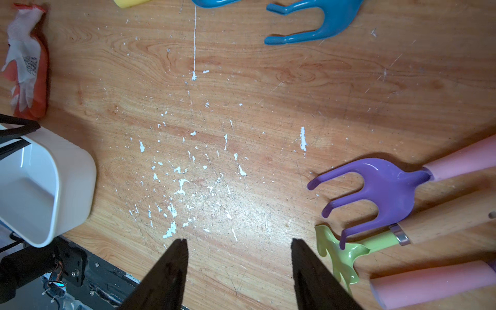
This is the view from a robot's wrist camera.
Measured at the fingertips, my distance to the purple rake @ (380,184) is 17.6cm.
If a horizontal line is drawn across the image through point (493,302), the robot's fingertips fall above it.
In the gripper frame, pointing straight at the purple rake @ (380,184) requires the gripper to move down.
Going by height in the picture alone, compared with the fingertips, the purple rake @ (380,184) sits higher.
